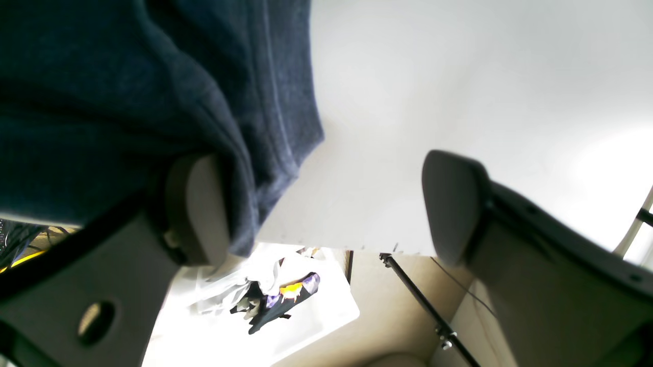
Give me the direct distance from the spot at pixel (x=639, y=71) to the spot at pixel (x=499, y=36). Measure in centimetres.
Approximately 13.2 cm.
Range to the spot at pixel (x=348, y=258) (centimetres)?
Approximately 100.1 cm.
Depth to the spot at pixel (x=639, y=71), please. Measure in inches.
Approximately 7.5 in.
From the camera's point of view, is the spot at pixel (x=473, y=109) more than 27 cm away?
No.
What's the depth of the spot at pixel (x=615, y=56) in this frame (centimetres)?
Approximately 18.0 cm.
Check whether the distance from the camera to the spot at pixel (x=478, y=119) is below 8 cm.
No.
